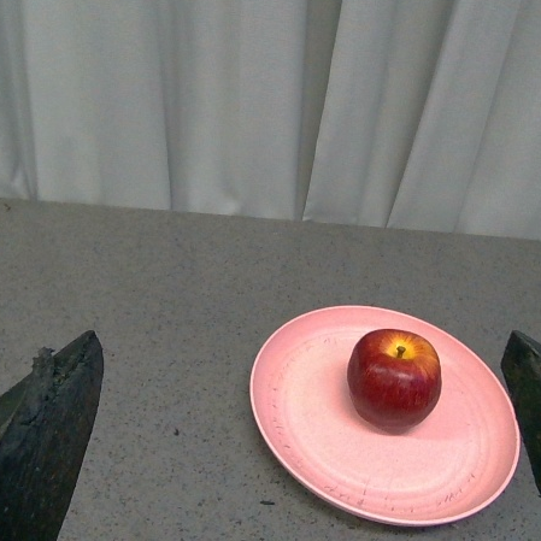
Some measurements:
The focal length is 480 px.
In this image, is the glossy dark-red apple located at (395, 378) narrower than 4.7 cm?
Nope.
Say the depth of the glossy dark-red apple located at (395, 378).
37.6 cm.
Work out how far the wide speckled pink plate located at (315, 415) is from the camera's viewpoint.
42.3 cm.
